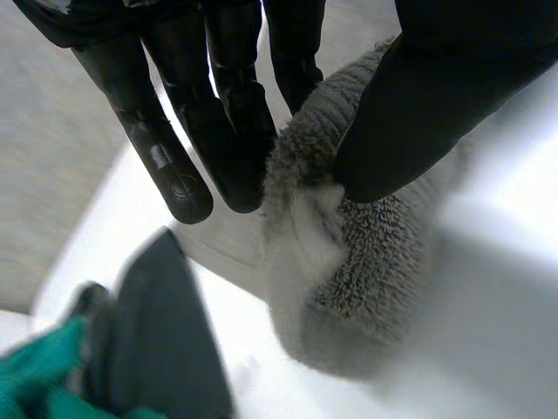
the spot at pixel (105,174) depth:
66.9 cm
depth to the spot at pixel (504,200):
17.3 cm
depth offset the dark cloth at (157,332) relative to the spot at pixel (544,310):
15.0 cm
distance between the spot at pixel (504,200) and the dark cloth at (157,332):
27.4 cm
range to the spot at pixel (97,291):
39.8 cm
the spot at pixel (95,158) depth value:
65.1 cm
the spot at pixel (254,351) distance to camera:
23.0 cm
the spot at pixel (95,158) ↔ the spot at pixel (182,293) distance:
47.5 cm
